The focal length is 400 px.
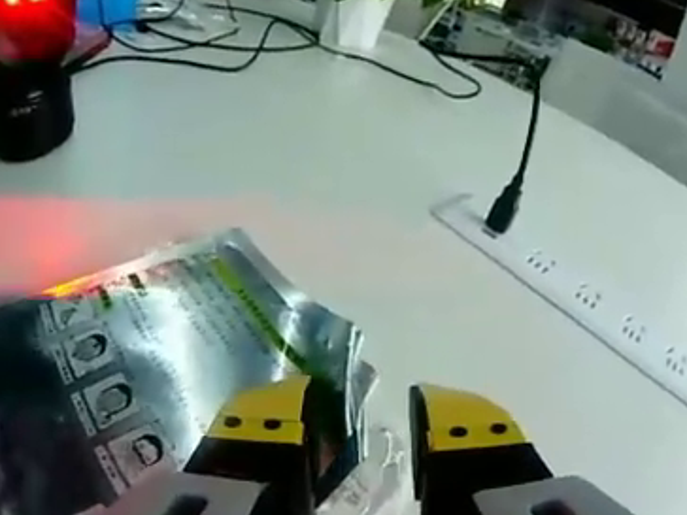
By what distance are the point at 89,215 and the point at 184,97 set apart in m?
0.196

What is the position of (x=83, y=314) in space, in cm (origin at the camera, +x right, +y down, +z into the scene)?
(-10.1, 2.6, 13.2)

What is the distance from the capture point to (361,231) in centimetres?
24.5

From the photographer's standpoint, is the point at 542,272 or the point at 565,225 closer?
the point at 542,272

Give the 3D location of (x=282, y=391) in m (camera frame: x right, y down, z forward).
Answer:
(-0.016, 0.035, 0.099)

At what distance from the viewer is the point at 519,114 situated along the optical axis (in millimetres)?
547

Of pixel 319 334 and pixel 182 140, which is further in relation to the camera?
pixel 182 140

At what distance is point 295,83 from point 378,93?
10.6 centimetres

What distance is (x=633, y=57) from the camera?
3.386 metres

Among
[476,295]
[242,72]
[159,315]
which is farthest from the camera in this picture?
[242,72]

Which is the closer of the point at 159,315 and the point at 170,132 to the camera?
the point at 159,315

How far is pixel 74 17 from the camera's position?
19.3 cm

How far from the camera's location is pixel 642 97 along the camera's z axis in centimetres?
62.3

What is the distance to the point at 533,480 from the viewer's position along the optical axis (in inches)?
2.45

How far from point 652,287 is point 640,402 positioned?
5.36 inches

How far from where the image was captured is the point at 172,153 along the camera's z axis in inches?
10.46

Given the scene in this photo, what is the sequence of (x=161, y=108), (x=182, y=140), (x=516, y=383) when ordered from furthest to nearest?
1. (x=161, y=108)
2. (x=182, y=140)
3. (x=516, y=383)

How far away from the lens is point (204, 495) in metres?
0.059

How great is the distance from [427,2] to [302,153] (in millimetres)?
517

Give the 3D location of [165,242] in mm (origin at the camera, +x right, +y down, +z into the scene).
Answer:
(-95, -5, 199)

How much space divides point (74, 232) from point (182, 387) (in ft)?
0.410

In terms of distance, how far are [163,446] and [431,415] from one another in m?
0.083

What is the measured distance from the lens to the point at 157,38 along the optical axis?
0.492 metres
